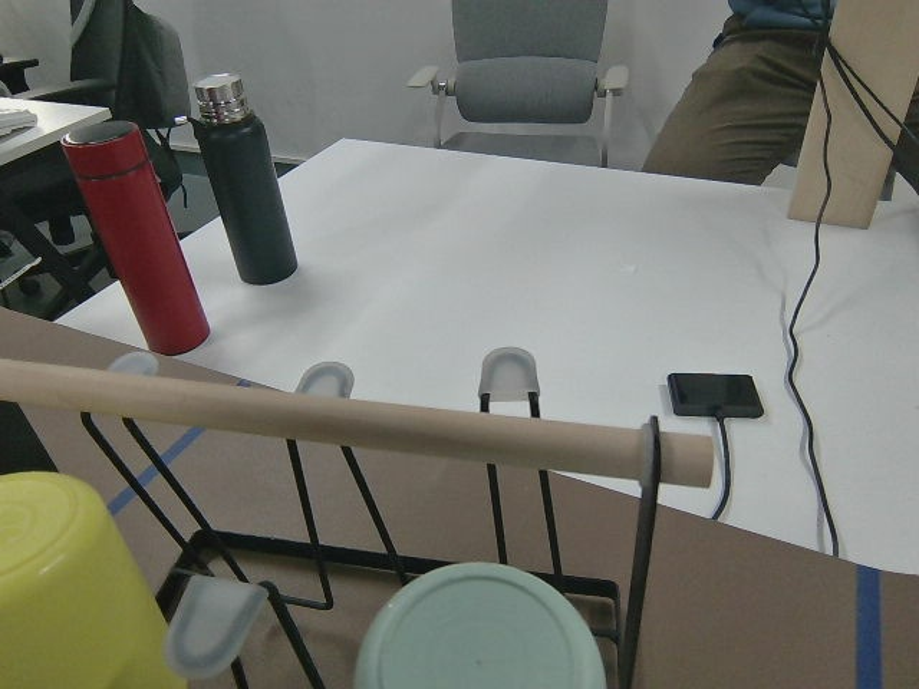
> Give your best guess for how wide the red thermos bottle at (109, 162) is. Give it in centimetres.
It measures about 6.3 centimetres.
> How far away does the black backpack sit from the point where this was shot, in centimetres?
Around 200.1 centimetres.
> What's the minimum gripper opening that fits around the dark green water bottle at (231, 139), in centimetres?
I'd put it at 6.8 centimetres.
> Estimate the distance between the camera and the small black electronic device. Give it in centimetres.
Its depth is about 58.2 centimetres.
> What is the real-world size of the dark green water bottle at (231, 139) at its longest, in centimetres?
Around 23.3 centimetres, longest side.
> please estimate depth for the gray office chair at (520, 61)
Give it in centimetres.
About 196.6 centimetres from the camera.
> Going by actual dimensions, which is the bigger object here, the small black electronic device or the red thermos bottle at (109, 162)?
The red thermos bottle is bigger in reality.
